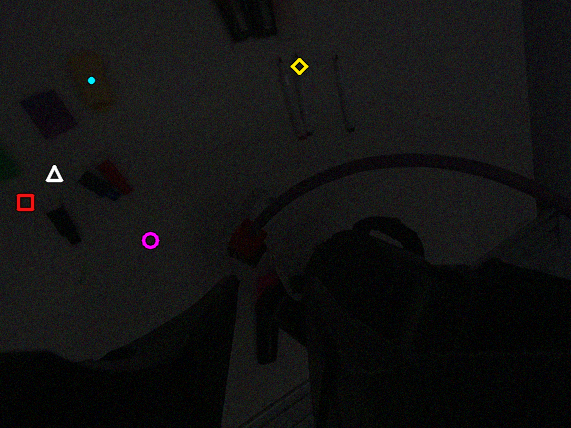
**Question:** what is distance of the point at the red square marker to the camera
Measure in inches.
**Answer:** roughly 11.0 in

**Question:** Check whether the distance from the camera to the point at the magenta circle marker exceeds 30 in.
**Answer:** no

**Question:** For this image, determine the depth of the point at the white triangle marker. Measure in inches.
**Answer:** roughly 11.2 in

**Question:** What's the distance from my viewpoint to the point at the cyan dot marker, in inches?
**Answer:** roughly 10.8 in

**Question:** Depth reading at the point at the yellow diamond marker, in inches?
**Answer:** roughly 14.6 in

